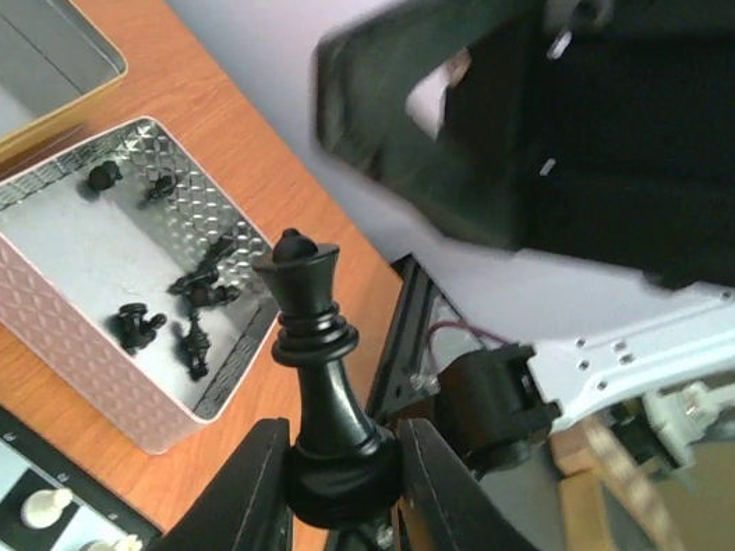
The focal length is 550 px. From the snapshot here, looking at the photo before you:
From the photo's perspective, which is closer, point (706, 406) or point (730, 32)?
point (730, 32)

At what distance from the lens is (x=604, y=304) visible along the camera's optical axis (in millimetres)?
746

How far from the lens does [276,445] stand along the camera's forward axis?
0.09m

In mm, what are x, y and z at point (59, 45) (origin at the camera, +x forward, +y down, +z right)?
(385, -172, -230)

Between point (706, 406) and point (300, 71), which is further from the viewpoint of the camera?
point (706, 406)

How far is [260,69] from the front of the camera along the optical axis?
2.192ft

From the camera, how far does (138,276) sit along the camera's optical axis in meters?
0.37

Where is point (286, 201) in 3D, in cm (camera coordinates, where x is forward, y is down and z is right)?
(57.5, -7.9, -8.6)

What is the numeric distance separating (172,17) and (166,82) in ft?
0.40

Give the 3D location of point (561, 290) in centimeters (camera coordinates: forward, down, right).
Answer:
(74.6, 2.0, 25.9)

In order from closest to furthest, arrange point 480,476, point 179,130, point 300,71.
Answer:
1. point 480,476
2. point 179,130
3. point 300,71

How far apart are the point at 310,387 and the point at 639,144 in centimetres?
9.0

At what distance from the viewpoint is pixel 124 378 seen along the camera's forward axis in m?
0.28

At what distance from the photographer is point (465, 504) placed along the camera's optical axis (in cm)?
6.6

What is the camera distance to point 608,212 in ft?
0.40

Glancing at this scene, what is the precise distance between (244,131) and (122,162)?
19.1cm

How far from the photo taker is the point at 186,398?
353 millimetres

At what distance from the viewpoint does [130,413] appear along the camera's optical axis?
11.76 inches

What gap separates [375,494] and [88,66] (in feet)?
1.39

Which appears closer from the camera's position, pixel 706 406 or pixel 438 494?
pixel 438 494

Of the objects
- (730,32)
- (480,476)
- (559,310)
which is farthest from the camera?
(559,310)

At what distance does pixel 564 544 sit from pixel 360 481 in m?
0.71

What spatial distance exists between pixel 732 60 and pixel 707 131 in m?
0.01
